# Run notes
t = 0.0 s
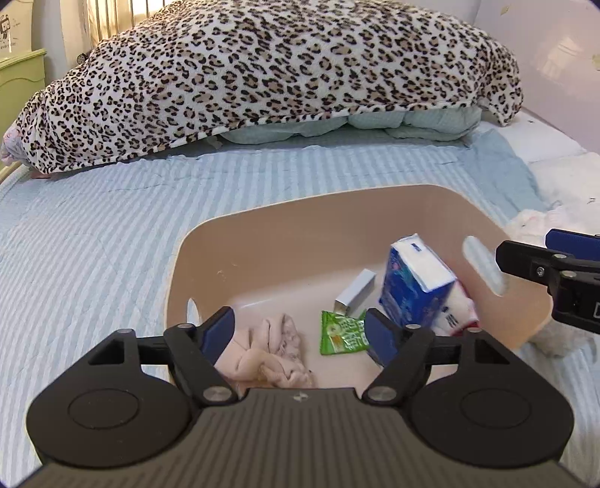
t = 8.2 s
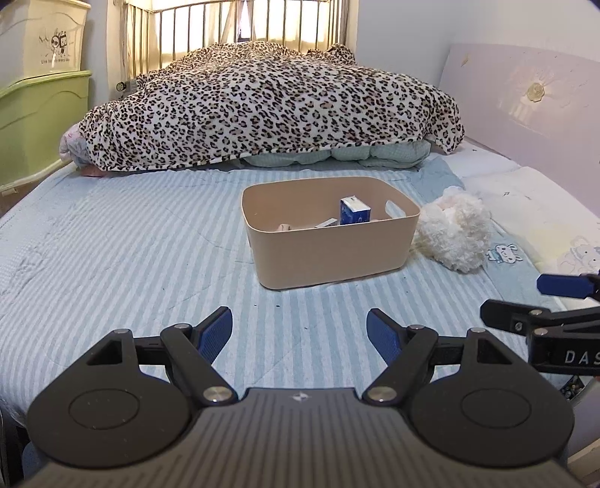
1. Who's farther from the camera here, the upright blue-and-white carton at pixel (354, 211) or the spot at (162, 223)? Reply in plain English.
The spot at (162, 223) lies farther out.
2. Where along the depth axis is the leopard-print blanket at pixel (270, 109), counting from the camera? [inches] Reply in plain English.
The leopard-print blanket at pixel (270, 109) sits about 31.4 inches away.
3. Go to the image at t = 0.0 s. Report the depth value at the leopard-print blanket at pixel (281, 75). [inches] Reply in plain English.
19.0 inches, roughly.
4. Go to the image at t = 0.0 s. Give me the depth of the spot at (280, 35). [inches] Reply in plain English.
I'd say 17.5 inches.
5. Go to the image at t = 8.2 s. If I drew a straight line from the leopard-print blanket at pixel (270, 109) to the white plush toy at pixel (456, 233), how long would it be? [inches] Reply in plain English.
roughly 25.4 inches
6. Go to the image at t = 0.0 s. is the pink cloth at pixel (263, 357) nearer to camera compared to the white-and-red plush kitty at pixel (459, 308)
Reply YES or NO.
YES
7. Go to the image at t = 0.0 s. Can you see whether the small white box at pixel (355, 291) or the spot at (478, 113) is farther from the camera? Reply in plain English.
The spot at (478, 113), it's more distant.
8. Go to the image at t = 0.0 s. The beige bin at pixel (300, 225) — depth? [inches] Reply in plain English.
Its depth is about 10.9 inches.
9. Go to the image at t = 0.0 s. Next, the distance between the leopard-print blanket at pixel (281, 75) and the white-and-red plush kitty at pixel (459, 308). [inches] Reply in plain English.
It comes to 19.9 inches.
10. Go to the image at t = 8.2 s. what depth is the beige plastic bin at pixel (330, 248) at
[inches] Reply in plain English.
It's 16.2 inches away.
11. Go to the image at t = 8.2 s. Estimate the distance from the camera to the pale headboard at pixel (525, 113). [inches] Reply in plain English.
The pale headboard at pixel (525, 113) sits about 30.1 inches away.
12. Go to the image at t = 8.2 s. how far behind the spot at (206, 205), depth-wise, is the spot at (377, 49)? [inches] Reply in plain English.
By about 22.2 inches.
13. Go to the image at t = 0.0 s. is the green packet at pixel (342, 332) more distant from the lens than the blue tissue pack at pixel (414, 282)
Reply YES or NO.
YES
